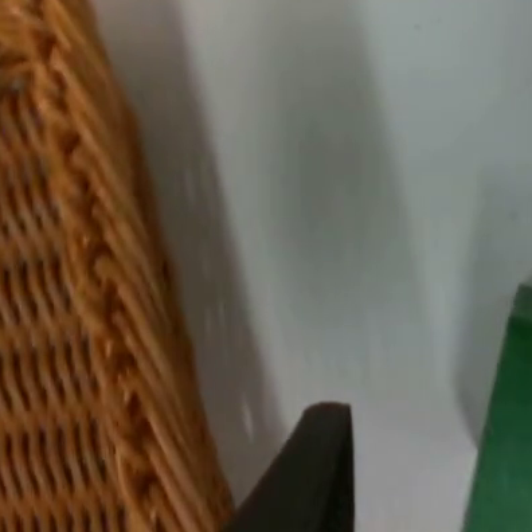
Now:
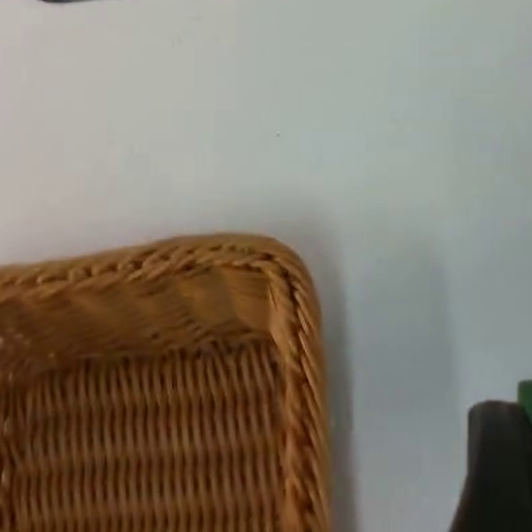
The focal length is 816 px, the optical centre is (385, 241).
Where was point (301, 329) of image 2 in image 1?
[56, 44]
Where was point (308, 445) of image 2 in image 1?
[105, 255]
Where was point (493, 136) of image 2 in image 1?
out of view
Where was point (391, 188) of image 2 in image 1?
out of view
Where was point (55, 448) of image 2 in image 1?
out of view
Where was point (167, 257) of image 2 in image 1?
out of view
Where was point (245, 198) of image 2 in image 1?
out of view
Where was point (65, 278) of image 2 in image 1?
out of view
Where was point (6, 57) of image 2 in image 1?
out of view
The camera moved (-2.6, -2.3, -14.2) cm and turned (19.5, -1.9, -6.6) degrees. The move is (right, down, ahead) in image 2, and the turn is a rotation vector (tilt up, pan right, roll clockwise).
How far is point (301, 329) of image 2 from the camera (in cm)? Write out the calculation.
Same point in image 1: (56, 44)
Lens distortion: small
Corrected for the turn = (56, 44) rotated by (-19.5, 1.9, 6.6) degrees = (104, 292)
Shift in x = 104 − 301 = -197 px
Pixels from centre = 104 − 385 = -281 px
Depth = (focal length × move right − pixels from centre × move ahead) / shift = (816 × (-2.6) − (-281) × (-14.2)) / (-197) = (-2121.6 − 3990.2) / (-197) = -6111.8 / (-197) = 31.0 cm
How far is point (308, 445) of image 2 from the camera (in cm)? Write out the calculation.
Same point in image 1: (105, 255)
Lens distortion: small
Corrected for the turn = (105, 255) rotated by (-19.5, 1.9, 6.6) degrees = (103, 510)
Shift in x = 103 − 308 = -205 px
Pixels from centre = 103 − 385 = -282 px
Depth = (focal length × move right − pixels from centre × move ahead) / shift = (816 × (-2.6) − (-282) × (-14.2)) / (-205) = (-2121.6 − 4004.4) / (-205) = -6126 / (-205) = 29.9 cm
